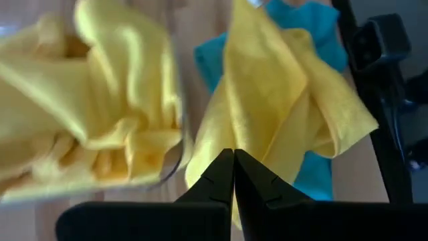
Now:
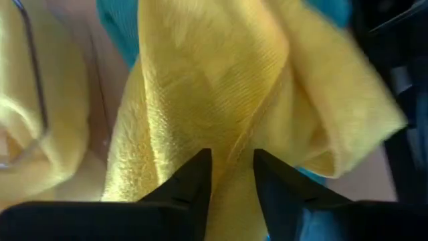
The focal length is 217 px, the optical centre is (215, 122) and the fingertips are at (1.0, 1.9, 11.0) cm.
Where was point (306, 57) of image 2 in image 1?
[317, 85]
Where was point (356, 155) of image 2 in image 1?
[347, 143]
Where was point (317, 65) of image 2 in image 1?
[323, 90]
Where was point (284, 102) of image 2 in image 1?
[303, 110]
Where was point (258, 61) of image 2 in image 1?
[290, 87]
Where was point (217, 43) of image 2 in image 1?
[266, 74]
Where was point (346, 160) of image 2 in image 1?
[340, 146]
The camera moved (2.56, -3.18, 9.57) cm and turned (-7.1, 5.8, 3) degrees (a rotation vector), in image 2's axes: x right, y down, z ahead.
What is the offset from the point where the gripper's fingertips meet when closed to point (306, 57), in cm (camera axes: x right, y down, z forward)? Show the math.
In image 1: (317, 85)
Lens distortion: small
Corrected for the turn = (317, 85) rotated by (7.1, -5.8, -3) degrees = (291, 54)
Shift in x = 291 - 306 = -15 px
Pixels from centre = 291 - 215 = 76 px
Depth = (focal length × move right - pixels from centre × move ahead) / shift = (217 × 2.56 - 76 × 9.57) / (-15) = (555.52 - 727.32) / (-15) = -171.8 / (-15) = 11.5 cm
Right of the camera = (x - centre x) × depth / focal length = (306 - 215) × 11.5 / 217 = 4.8 cm
Down from the camera = (y - centre y) × depth / focal length = (57 - 122) × 11.5 / 217 = -3.4 cm
Offset = (right, down, depth) - fingertips = (4.8, -3.4, 11.5) - (1.0, 1.9, 11.0) = (3.8, -5.3, 0.5) cm
Would closing now pinch that exact spot? no
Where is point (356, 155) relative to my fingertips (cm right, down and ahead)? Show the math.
In image 1: (347, 143)
Lens distortion: small
Corrected for the turn = (347, 143) rotated by (7.1, -5.8, -3) degrees = (318, 110)
Shift in y = 110 - 155 = -45 px
Pixels from centre = 110 - 122 = -12 px
Depth = (focal length × move down - pixels from centre × move ahead) / shift = (217 × (-3.18) - (-12) × 9.57) / (-45) = (-690.06 - (-114.84)) / (-45) = -575.22 / (-45) = 12.8 cm
Right of the camera = (x - centre x) × depth / focal length = (356 - 215) × 12.8 / 217 = 8.3 cm
Down from the camera = (y - centre y) × depth / focal length = (155 - 122) × 12.8 / 217 = 1.9 cm
Offset = (right, down, depth) - fingertips = (8.3, 1.9, 12.8) - (1.0, 1.9, 11.0) = (7.3, 0.0, 1.8) cm
Would closing now pinch that exact spot? no
